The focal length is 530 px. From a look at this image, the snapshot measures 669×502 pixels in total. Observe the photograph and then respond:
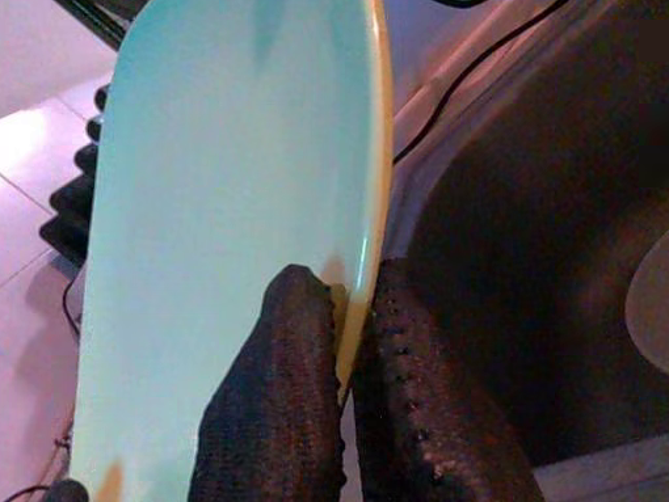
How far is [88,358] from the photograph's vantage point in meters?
0.239

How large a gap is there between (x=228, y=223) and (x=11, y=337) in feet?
2.786

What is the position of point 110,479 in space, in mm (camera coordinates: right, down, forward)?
(-85, 87, 196)

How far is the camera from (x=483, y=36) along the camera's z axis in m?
0.485

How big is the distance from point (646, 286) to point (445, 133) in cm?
21.2

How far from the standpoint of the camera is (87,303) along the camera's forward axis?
246mm

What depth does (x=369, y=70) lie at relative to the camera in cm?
9.0

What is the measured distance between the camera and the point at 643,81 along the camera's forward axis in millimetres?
388

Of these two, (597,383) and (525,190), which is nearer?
(597,383)

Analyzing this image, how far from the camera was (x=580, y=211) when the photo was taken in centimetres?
43.1

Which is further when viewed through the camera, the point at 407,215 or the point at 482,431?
the point at 407,215

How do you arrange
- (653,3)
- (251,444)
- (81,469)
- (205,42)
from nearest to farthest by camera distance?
1. (251,444)
2. (205,42)
3. (81,469)
4. (653,3)

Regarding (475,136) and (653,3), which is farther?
(475,136)

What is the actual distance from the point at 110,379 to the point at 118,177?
0.094 meters

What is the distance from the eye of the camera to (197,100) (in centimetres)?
19.3

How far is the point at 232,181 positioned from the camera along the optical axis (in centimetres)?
16.6

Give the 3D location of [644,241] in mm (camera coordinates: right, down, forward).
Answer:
(240, -7, 422)

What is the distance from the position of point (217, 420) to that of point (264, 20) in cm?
13.0

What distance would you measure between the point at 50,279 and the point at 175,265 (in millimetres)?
857

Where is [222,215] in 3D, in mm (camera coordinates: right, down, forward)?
(-36, -11, 167)

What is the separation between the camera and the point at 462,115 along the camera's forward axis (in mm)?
468

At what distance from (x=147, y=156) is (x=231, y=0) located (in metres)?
0.083

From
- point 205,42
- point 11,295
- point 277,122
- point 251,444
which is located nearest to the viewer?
point 251,444
